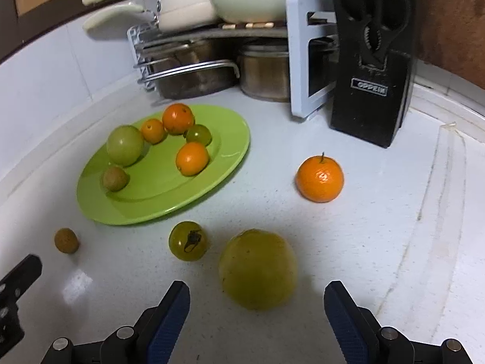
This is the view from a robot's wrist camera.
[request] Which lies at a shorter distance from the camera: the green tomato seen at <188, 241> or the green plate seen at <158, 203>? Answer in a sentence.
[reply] Comparing the green tomato seen at <188, 241> and the green plate seen at <158, 203>, the smaller distance from the camera belongs to the green tomato.
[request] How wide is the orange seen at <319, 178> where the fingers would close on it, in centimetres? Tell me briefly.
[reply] In reality, the orange seen at <319, 178> is 4.1 cm wide.
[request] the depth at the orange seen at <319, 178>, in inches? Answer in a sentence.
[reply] The orange seen at <319, 178> appears at a camera distance of 7.5 in.
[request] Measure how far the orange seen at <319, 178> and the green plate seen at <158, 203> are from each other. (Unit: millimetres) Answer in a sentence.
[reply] Going straight from the orange seen at <319, 178> to the green plate seen at <158, 203> covers 141 mm.
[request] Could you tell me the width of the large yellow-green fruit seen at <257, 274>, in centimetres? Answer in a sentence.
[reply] For the large yellow-green fruit seen at <257, 274>, the width is 4.5 cm.
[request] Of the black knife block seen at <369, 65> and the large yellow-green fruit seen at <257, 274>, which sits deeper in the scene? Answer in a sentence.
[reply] Between the black knife block seen at <369, 65> and the large yellow-green fruit seen at <257, 274>, the more distant from the lens is the black knife block.
